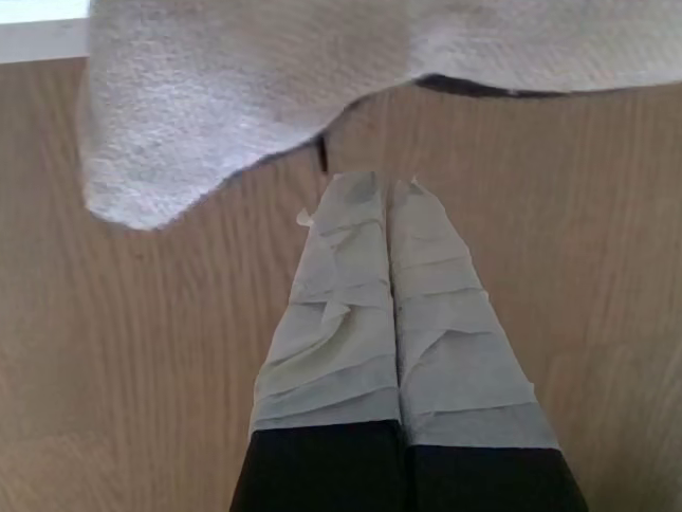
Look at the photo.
For this image, determine the depth of point (159, 346).
36.3 cm

Can you tell me which is farther away, point (668, 184) or point (591, 472)?
Point (591, 472)

From point (337, 152), how far is point (591, 472)?
31.8 cm

Length of the straight line joining point (558, 162) and point (256, 281)?
17.2 cm

Nearer to camera: point (532, 255), or point (337, 152)?
Point (337, 152)

I'm wondering how far point (668, 184) is from point (159, 346).
29.5 cm

How far is point (256, 281) from where the picture was taken?
35.8 cm

